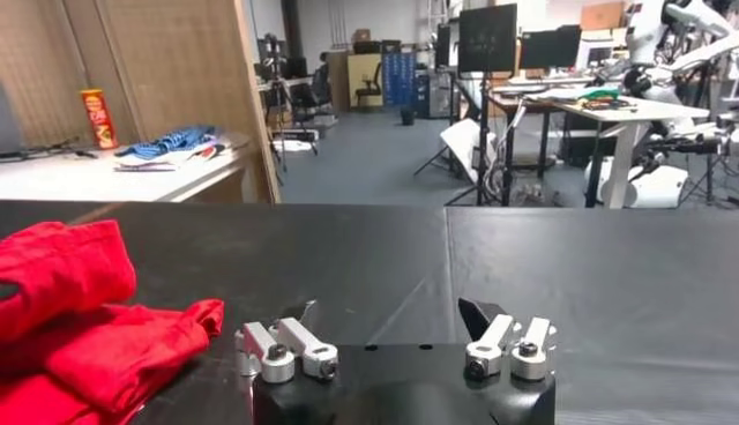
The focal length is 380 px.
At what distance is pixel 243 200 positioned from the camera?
1.356 meters

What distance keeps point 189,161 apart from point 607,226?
1.013 m

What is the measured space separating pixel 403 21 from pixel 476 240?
21.504 ft

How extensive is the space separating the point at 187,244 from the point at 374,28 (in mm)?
6486

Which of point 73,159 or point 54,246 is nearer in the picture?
point 54,246

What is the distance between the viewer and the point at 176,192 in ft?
3.074

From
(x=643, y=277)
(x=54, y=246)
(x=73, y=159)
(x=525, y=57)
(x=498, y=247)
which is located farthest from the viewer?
(x=525, y=57)

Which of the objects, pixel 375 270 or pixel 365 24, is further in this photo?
pixel 365 24

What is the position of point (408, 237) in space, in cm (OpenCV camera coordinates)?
(5.3, 2.6, 56.2)

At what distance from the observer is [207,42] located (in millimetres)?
1428

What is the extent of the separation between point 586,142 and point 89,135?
3.815 metres

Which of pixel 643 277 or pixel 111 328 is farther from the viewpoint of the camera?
pixel 643 277

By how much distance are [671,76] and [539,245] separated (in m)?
2.293

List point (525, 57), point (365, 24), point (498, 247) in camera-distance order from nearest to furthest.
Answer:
1. point (498, 247)
2. point (525, 57)
3. point (365, 24)

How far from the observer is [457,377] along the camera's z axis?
14.5cm

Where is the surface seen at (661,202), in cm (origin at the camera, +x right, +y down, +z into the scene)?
(189.2, -11.0, 246.9)

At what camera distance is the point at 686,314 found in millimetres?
370

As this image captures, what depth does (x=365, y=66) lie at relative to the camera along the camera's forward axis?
21.055 feet

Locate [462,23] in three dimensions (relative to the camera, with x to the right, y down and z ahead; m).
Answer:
(0.496, -1.076, 2.081)

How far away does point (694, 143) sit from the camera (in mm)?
1249

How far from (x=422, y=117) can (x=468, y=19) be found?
4.289 meters

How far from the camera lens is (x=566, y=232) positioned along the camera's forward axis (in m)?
0.543

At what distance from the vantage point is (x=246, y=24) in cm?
102.4
